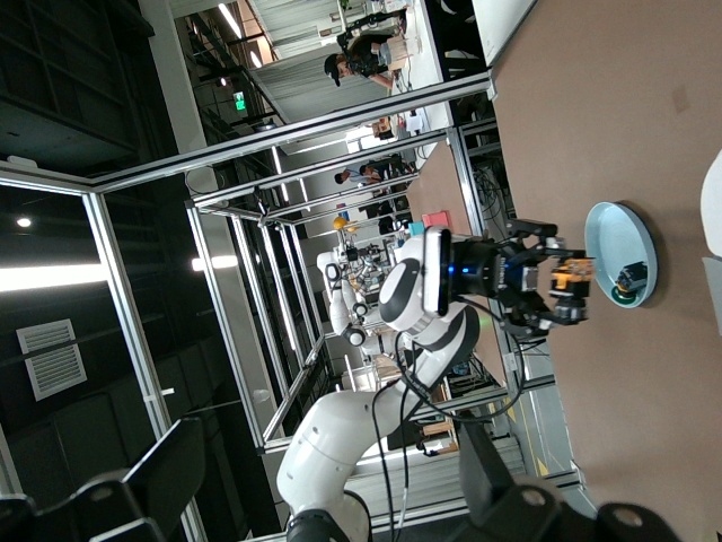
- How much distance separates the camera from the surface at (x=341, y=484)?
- 0.659 m
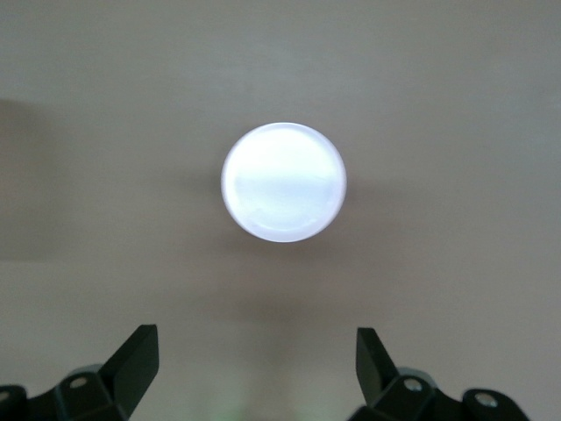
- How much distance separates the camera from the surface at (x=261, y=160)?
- 0.521 m
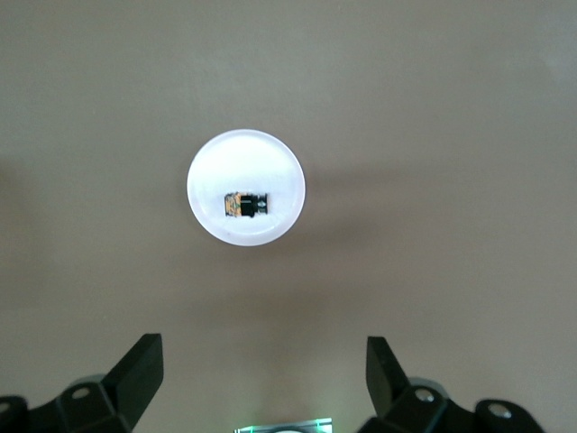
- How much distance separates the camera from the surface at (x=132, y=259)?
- 0.586 m
